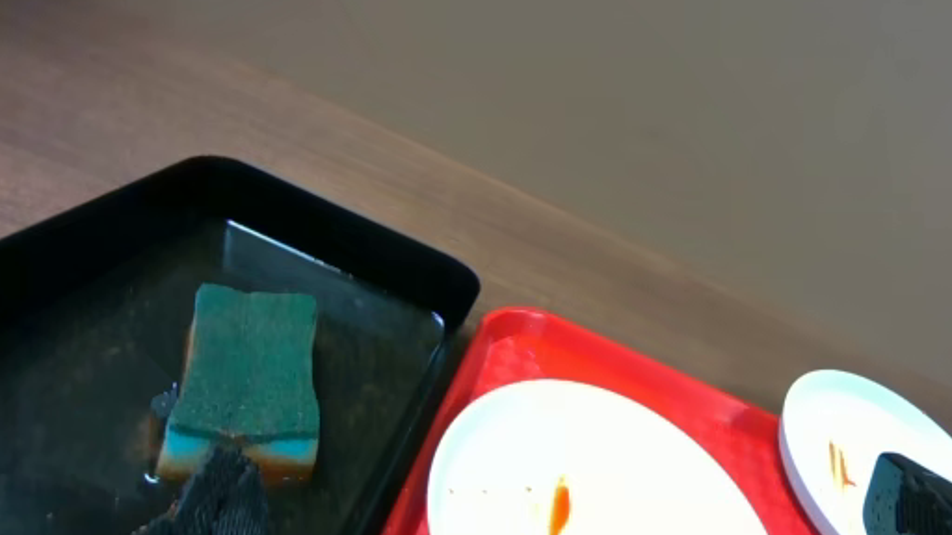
Looking through the wrist camera, on which side of the gripper would you find the sponge: left or right?
Options: left | right
left
Suppose someone nudged the sponge farther from the gripper. In the camera's view, would it shift left or right?
Options: right | left
left
